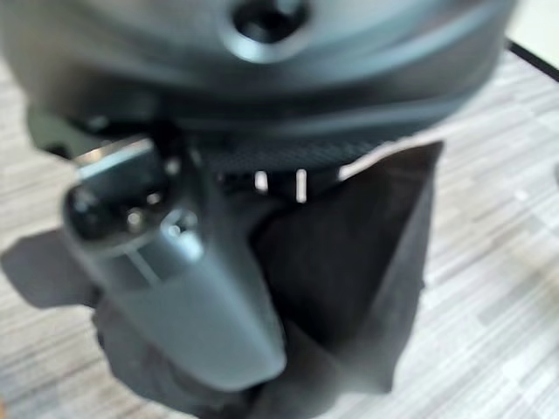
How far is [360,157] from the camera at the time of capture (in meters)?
0.075

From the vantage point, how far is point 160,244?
2.09 inches

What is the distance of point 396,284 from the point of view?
0.356 feet

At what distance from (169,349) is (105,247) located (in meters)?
0.034

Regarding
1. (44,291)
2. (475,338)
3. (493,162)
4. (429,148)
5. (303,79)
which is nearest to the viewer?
(303,79)

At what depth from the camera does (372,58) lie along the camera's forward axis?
46 mm

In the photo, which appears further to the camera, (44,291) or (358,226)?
(44,291)

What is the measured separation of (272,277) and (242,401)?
60 mm

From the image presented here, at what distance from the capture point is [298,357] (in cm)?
12.0

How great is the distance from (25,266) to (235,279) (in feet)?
0.649

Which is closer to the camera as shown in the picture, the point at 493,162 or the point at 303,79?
the point at 303,79

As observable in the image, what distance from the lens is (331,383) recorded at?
0.380 feet

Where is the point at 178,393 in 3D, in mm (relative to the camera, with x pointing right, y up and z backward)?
(-51, -89, -135)

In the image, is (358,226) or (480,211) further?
(480,211)

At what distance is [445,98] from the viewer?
5.6 centimetres

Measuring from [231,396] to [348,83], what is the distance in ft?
0.434

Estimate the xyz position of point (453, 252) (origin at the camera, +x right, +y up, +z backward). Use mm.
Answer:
(480, -94, -725)

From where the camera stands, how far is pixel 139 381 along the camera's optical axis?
0.147 m

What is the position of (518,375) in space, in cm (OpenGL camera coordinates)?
(55.5, -36.5, -60.1)

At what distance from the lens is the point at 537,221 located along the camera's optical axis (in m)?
0.798

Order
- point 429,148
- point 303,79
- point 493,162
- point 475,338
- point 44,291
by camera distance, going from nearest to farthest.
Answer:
1. point 303,79
2. point 429,148
3. point 44,291
4. point 475,338
5. point 493,162

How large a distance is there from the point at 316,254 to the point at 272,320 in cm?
4.4

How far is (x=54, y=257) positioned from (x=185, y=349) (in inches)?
6.56
